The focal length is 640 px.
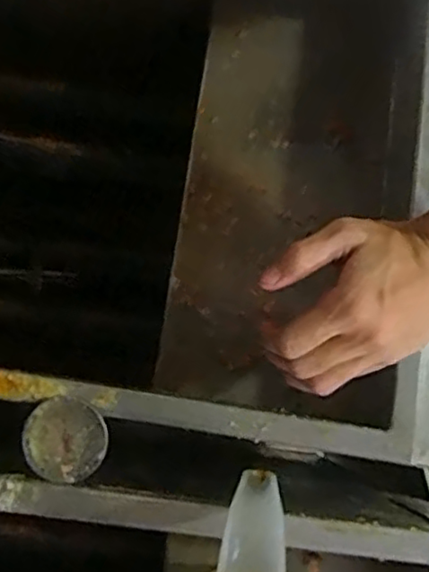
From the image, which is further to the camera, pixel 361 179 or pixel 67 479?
pixel 361 179

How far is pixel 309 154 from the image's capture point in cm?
53.3

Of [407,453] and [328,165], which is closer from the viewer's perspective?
[407,453]

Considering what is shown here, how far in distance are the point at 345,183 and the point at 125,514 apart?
11.92 inches

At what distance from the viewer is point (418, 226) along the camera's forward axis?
388 millimetres

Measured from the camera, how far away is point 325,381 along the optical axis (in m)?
0.391

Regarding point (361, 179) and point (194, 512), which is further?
point (361, 179)

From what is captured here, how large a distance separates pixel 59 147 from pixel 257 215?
0.818 feet

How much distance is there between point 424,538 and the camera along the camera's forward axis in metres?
0.399

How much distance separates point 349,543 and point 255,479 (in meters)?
0.067

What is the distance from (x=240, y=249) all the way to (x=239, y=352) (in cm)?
8.4

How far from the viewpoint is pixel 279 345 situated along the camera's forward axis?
38.4 cm

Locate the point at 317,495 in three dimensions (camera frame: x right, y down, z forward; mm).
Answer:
(93, 190, 597)

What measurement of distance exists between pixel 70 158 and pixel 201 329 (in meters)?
0.262

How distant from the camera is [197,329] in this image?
1.668 ft

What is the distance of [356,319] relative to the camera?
364 mm

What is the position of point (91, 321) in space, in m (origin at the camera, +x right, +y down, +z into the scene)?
(-0.128, 0.036, 0.659)

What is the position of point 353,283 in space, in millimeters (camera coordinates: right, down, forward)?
(79, -2, 368)

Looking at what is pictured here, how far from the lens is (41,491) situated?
0.400 meters

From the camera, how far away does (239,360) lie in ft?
1.641

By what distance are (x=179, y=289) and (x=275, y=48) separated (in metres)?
0.222
